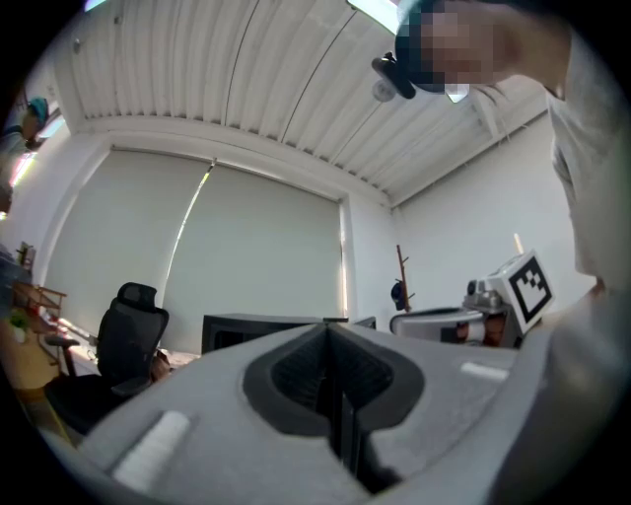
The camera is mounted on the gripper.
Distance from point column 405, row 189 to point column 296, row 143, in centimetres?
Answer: Roughly 179.3 centimetres.
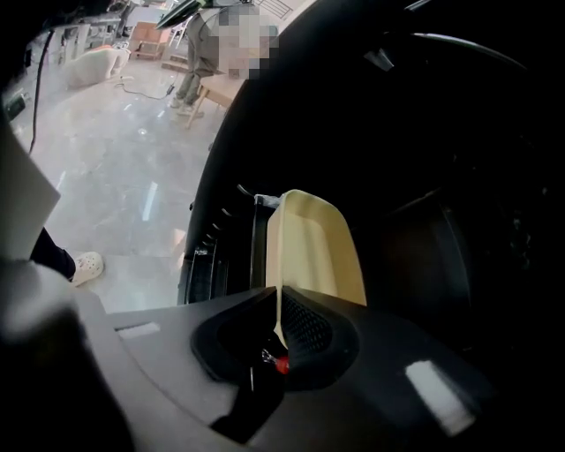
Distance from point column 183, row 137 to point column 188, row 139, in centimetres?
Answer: Roughly 5.2 centimetres.
